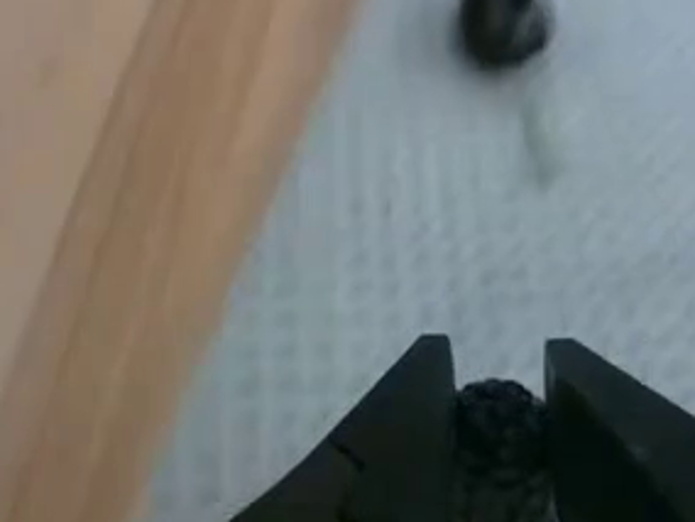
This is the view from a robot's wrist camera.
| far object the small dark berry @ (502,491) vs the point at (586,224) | the point at (586,224) |
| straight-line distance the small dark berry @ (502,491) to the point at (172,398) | 0.083 meters |
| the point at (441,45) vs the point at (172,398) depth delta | 0.036 meters |
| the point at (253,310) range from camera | 0.161 meters |
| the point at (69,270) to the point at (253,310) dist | 0.045 meters |
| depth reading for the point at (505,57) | 0.188 meters |
